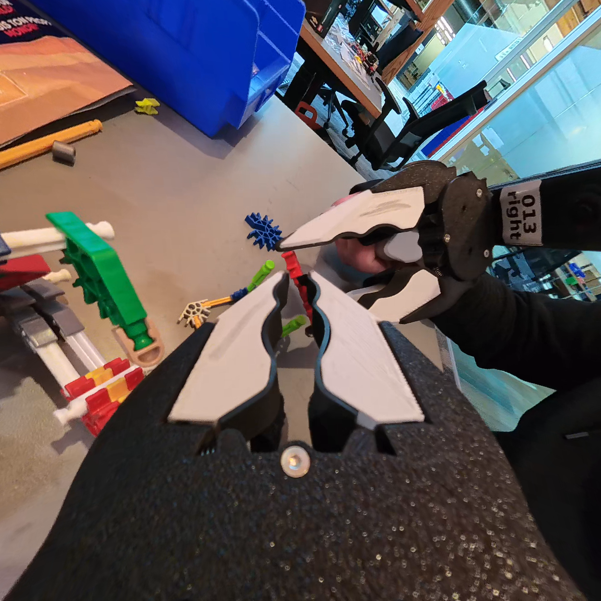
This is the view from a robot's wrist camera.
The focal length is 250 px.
Q1. what depth is the surface at <344, 195> at
a. 81.2 cm
b. 55.2 cm
c. 37.5 cm
A1. c

Q2. Length of the straight line joining the surface at <288, 382> and the surface at <76, 185>?
a. 26.3 cm
b. 38.4 cm
c. 56.1 cm
d. 18.0 cm
A2. d

Q3. Say the depth of the surface at <271, 35>.
a. 32.0 cm
b. 18.0 cm
A3. a

Q4. Which is farther away in this picture, the surface at <190, 98> or the surface at <76, 185>?
a. the surface at <76, 185>
b. the surface at <190, 98>
A4. b

Q5. In the actual world, the surface at <271, 35> is how far from the surface at <344, 195>?
a. 43.3 cm
b. 10.5 cm
c. 87.8 cm
d. 21.4 cm
A5. d

Q6. Depth estimate for the surface at <371, 124>, please.
a. 262.7 cm
b. 145.8 cm
A6. b

Q7. Depth estimate for the surface at <288, 382>, please.
a. 10.3 cm
b. 29.9 cm
c. 17.6 cm
A7. c

